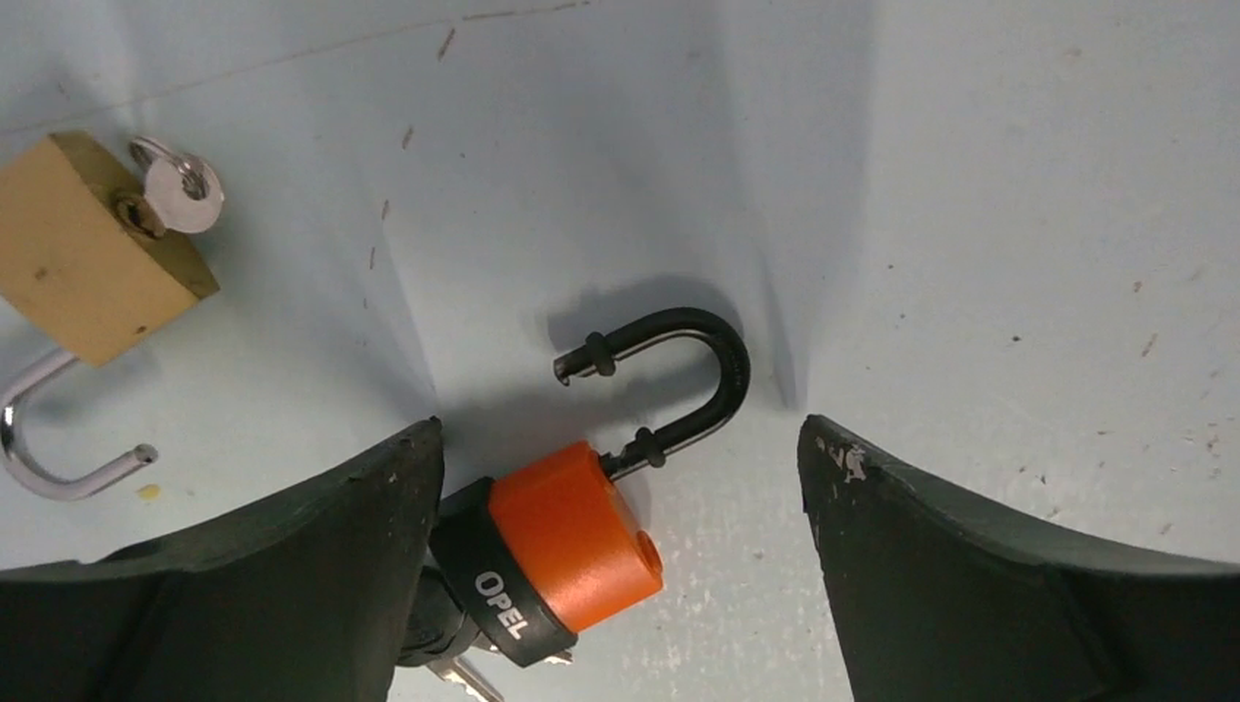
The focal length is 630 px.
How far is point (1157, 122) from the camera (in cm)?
13.2
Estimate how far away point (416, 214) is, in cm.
13.0
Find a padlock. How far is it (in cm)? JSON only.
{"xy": [106, 274], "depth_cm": 11.9}
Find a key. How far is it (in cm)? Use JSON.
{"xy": [454, 669], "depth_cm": 18.2}
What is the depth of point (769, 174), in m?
0.131
